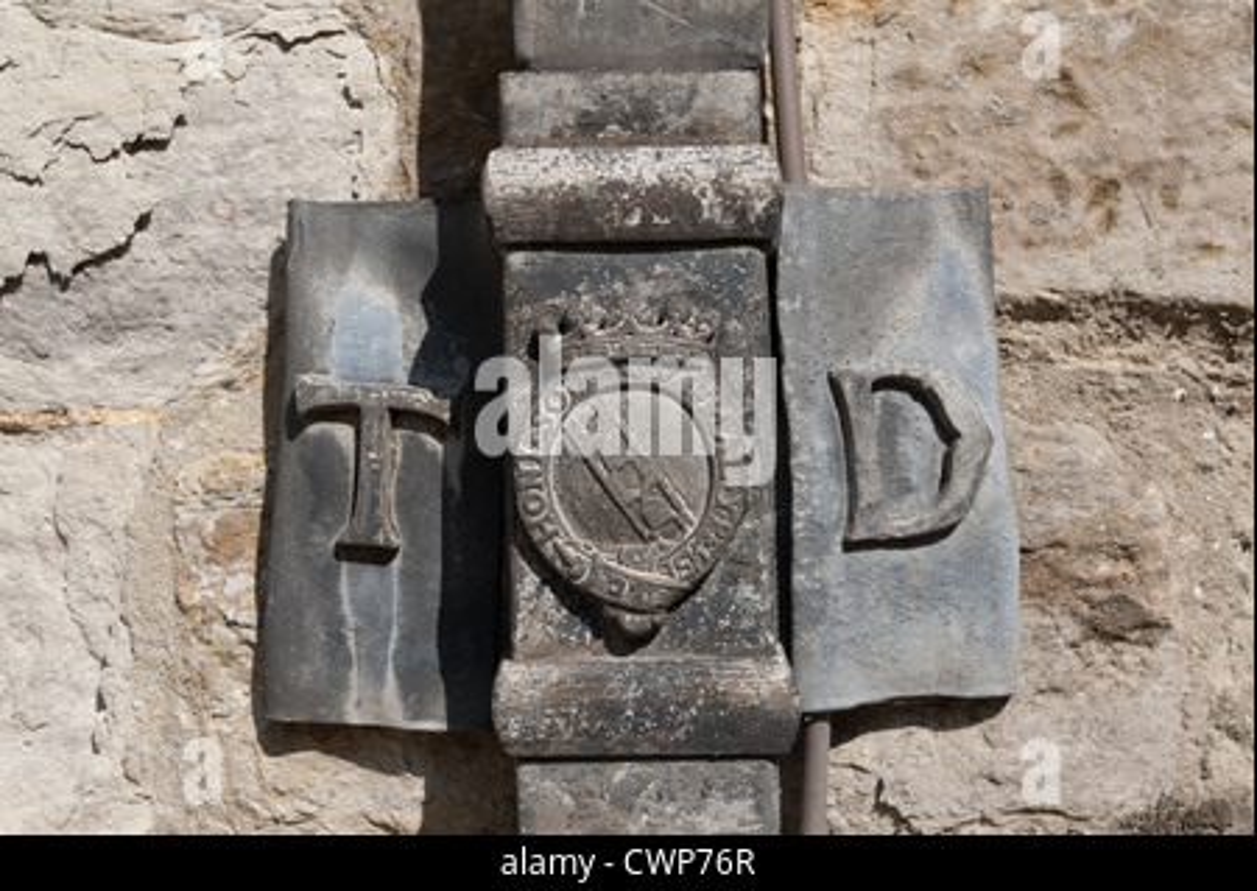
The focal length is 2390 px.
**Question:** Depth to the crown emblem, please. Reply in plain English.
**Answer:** The camera is 923mm from the crown emblem.

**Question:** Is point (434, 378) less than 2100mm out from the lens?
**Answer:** Yes.

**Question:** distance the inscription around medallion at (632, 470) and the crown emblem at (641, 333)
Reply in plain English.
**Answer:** Close to 53mm.

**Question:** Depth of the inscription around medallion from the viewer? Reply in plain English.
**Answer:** 924mm from the camera.

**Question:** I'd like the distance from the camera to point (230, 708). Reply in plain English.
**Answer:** Its depth is about 1012mm.

